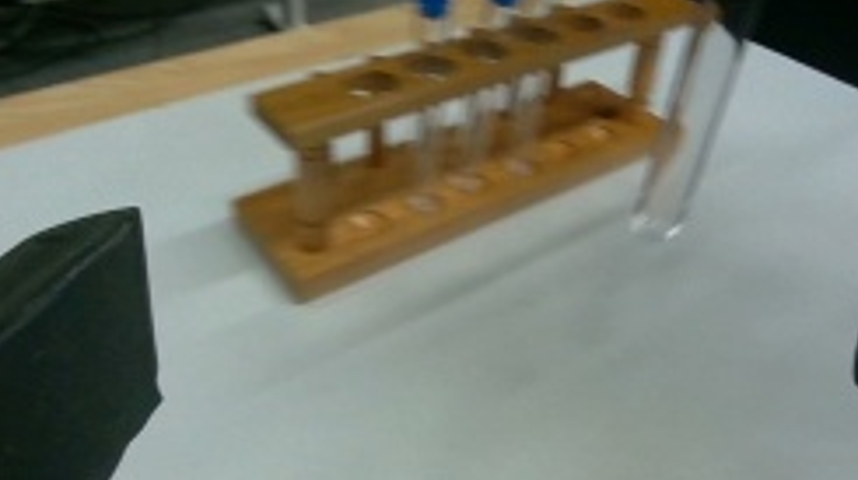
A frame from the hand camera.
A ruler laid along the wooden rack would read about 23.6 centimetres.
